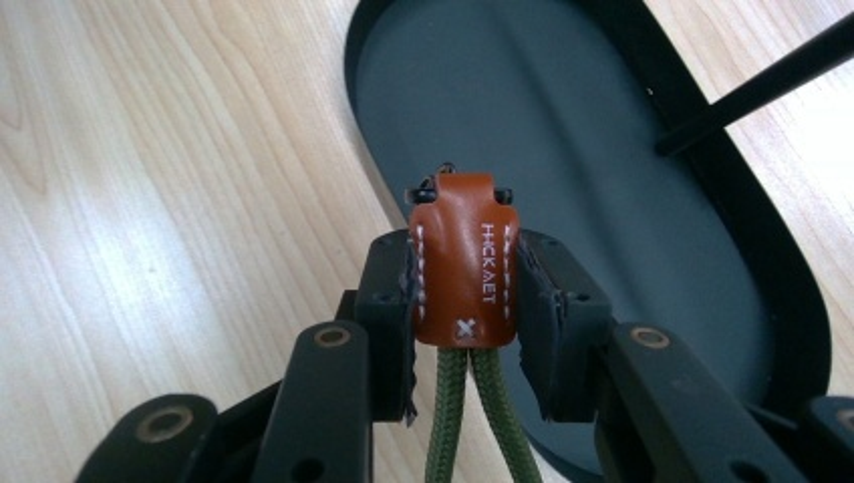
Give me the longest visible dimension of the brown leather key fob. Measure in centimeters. 3.7
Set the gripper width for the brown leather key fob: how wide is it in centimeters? 2.2
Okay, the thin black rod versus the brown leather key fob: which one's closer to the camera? brown leather key fob
